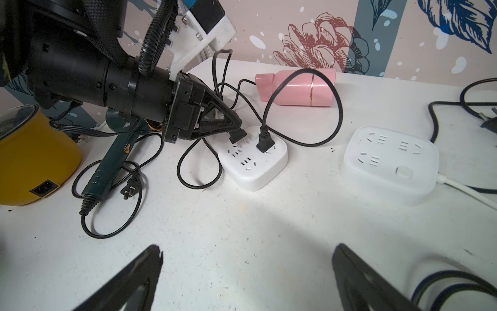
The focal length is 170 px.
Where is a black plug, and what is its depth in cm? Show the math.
Pixel: (266, 141)
Endpoints: (263, 152), (268, 131)
Size in the image = √((268 - 263)² + (152 - 131)²) = 22 px
True size ≈ 3.2 cm
Distance = focal length · true size / size in the image = 170 · 3.2 / 22 = 24.7 cm
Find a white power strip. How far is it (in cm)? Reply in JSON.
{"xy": [252, 166], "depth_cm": 26.2}
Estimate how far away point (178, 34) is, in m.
0.18
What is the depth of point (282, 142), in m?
0.28
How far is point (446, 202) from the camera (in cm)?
20.9
